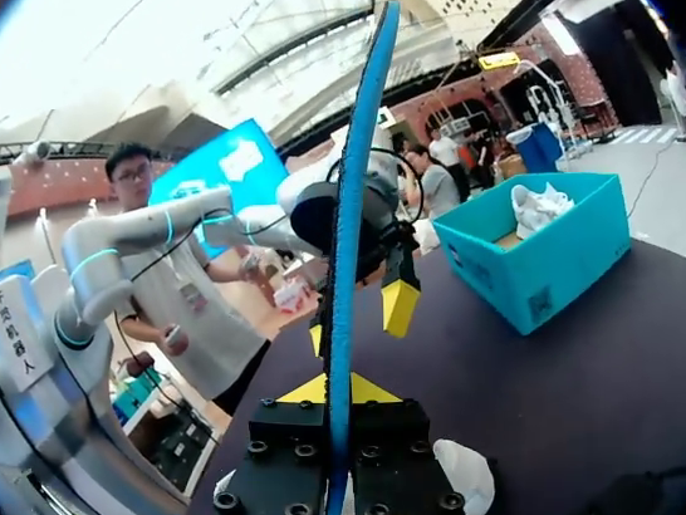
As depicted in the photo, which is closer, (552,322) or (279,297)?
(552,322)

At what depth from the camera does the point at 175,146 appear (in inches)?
179.87

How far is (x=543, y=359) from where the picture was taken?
25.1 cm

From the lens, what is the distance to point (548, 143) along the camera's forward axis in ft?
7.627

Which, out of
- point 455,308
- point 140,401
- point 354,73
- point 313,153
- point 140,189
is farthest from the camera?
point 313,153

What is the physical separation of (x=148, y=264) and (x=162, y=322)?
0.649ft

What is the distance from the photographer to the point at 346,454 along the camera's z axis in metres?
0.070

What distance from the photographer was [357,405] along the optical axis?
0.080 meters

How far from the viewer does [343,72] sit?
528.8cm

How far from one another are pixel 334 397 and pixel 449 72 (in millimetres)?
7647

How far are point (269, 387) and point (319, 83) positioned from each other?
657.3 cm

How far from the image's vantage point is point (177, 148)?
4668 millimetres

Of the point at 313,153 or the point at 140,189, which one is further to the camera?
the point at 313,153

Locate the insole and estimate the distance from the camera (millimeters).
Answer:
(354, 220), 72 millimeters

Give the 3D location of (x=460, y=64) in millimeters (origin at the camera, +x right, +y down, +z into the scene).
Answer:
(3014, -5069, 5008)

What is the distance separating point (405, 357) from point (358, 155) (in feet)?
1.442

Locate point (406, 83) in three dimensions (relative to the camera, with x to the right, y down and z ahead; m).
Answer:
(1.693, -4.711, 5.866)

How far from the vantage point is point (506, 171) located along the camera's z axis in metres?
3.850
